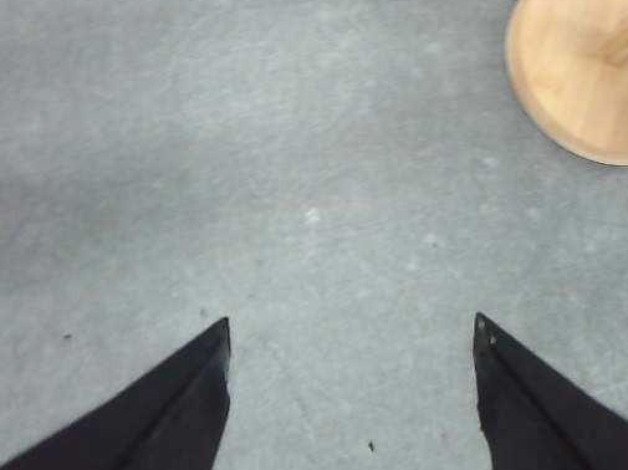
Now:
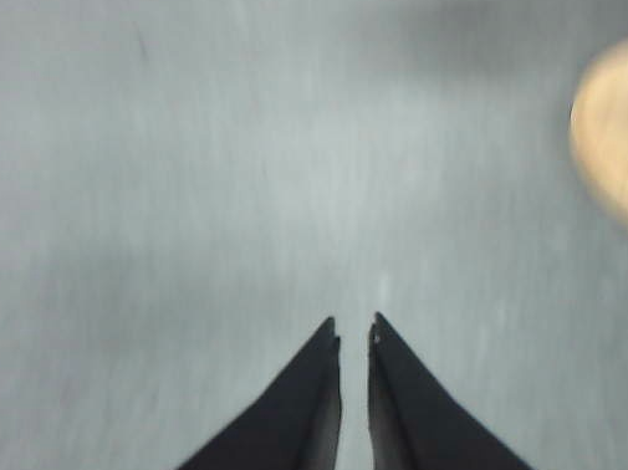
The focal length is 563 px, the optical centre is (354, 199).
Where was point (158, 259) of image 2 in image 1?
[56, 181]
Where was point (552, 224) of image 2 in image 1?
[485, 144]
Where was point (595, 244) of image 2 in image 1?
[524, 164]
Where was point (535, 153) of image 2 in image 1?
[470, 68]
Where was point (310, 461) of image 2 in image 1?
on the gripper
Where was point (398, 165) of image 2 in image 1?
[327, 79]
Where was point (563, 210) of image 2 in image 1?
[496, 129]
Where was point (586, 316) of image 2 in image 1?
[512, 236]
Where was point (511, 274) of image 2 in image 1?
[442, 195]
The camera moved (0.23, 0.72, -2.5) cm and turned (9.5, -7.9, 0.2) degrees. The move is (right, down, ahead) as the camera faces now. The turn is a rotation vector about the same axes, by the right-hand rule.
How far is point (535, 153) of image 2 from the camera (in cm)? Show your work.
In image 1: (470, 68)
Lens distortion: small
With the camera's turn undone = (470, 68) rotated by (-9.5, 7.9, -0.2) degrees = (550, 160)
Shift in x = 550 − 535 = 15 px
Pixels from centre = 550 − 354 = 196 px
Depth = (focal length × move right − pixels from centre × move ahead) ÷ shift = (563 × 0.23 − 196 × (-2.5)) ÷ 15 = (129.49 − (-490)) ÷ 15 = 619.49 ÷ 15 = 41.3 cm
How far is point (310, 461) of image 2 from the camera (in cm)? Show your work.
In image 1: it moves with the camera, so can't triangulate
Depth ≈ 8.2 cm
